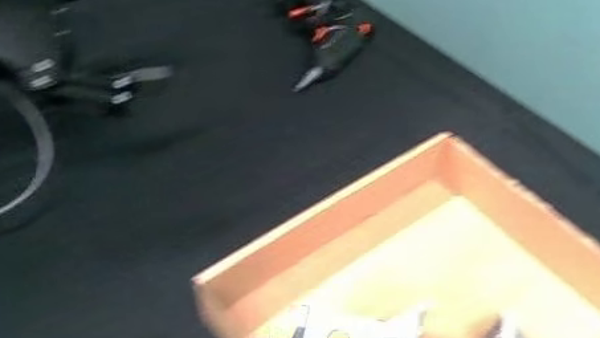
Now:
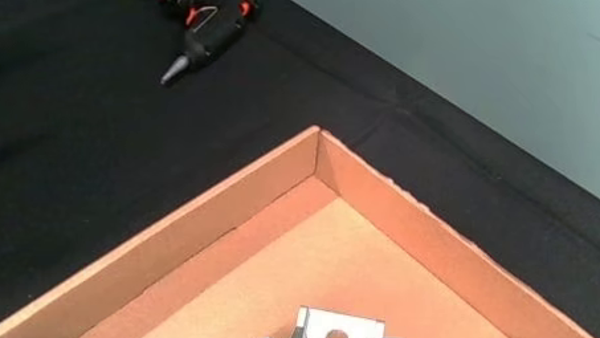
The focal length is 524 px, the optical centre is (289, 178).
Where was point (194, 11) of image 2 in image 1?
[324, 29]
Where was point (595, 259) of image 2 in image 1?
out of view
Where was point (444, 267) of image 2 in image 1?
[556, 259]
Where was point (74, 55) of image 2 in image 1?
[219, 60]
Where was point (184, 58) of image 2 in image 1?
[317, 70]
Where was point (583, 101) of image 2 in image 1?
out of view
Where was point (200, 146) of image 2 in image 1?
[334, 145]
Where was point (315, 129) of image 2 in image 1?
[445, 135]
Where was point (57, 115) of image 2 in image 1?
[210, 111]
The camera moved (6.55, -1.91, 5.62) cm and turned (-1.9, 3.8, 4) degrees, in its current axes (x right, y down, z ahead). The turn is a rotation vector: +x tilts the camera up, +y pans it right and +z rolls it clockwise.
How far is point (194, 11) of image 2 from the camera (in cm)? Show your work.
Same point in image 1: (324, 29)
Lens distortion: small
Without the rotation = (324, 29) rotated by (1.9, -3.8, -4) degrees = (278, 9)
Parallax in x = 278 - 194 = 84 px
Pixels from centre = 278 - 289 = -11 px
Depth = (focal length * move right - pixels from centre * move ahead) / parallax = (524 * 6.55 - (-11) * 5.62) / 84 = (3432.2 - (-61.82)) / 84 = 3494.02 / 84 = 41.6 cm
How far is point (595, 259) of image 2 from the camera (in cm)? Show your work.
Same point in image 1: out of view, so can't triangulate
Estimated depth ≈ 31.2 cm
